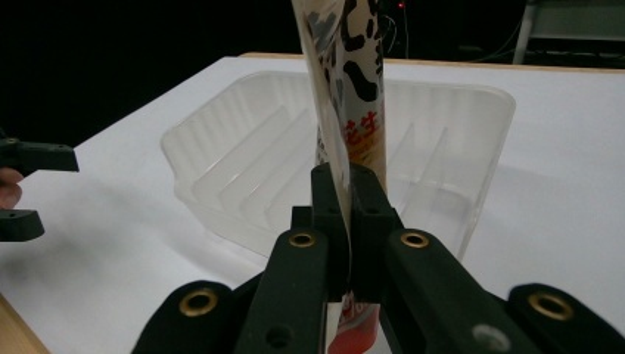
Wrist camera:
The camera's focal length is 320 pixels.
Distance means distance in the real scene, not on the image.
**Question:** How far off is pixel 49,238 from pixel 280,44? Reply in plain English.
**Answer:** 1227mm or so.

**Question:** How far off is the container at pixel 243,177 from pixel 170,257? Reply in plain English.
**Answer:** 101mm or so.

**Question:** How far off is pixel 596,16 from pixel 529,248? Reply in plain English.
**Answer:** 1547mm or so.

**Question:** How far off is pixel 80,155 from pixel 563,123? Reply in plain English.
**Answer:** 592mm or so.

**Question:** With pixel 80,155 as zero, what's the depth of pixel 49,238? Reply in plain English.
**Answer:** Something like -123mm.

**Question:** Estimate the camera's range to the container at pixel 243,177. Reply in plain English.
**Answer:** 255mm.

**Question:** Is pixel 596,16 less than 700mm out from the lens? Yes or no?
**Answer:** no

